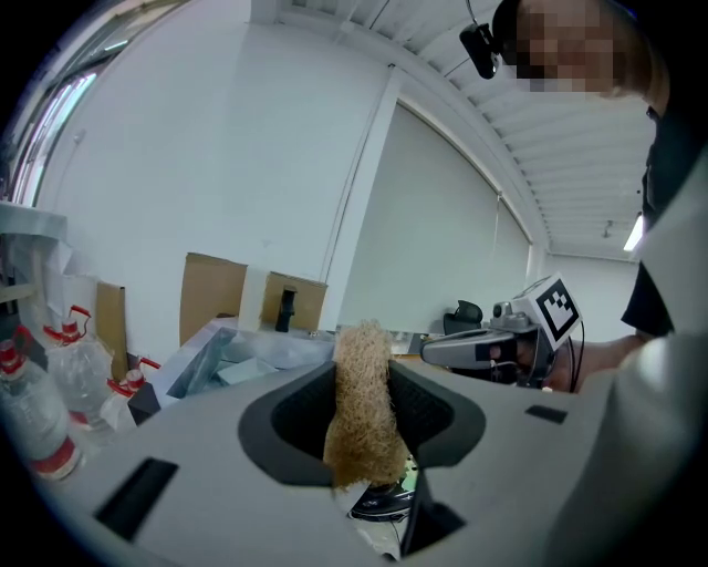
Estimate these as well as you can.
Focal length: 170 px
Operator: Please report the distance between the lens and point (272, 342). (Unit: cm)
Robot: 52.3
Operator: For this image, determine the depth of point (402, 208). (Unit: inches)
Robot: 43.2
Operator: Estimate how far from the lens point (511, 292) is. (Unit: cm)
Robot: 200.7
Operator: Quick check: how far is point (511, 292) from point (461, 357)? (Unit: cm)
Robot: 291.9
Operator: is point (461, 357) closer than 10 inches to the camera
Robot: Yes
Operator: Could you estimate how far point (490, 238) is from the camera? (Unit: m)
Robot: 1.606
